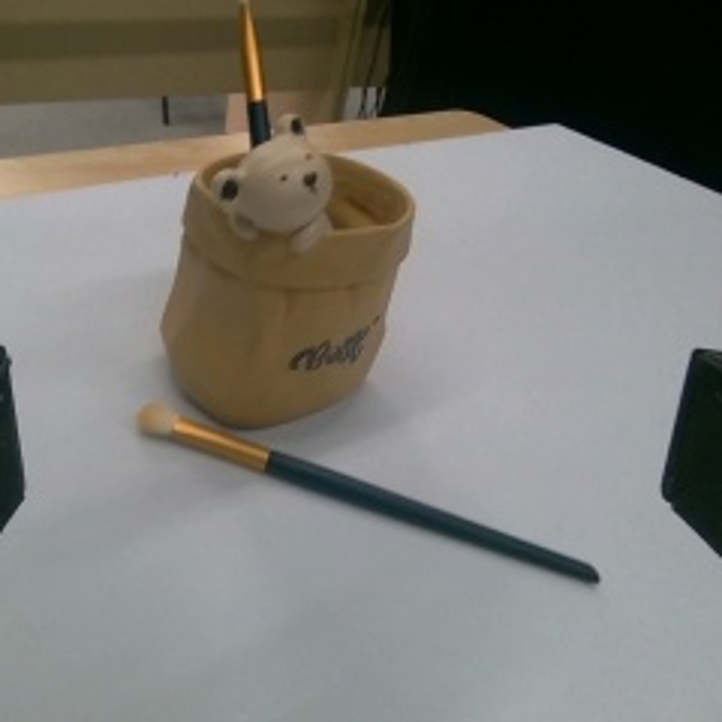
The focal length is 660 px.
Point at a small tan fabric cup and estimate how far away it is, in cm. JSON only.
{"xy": [272, 326], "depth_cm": 20.7}
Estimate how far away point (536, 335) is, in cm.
31.4
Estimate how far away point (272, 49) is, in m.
1.725
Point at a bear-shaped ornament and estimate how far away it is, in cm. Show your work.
Pixel: (272, 191)
Edges: (236, 233), (322, 159)
Size in the image = sqrt((322 - 236)^2 + (233 - 159)^2) = 113 px
Physical size ≈ 3.2 cm
Depth = focal length * physical size / size in the image = 660 * 3.2 / 113 = 18.7 cm
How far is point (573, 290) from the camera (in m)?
0.356
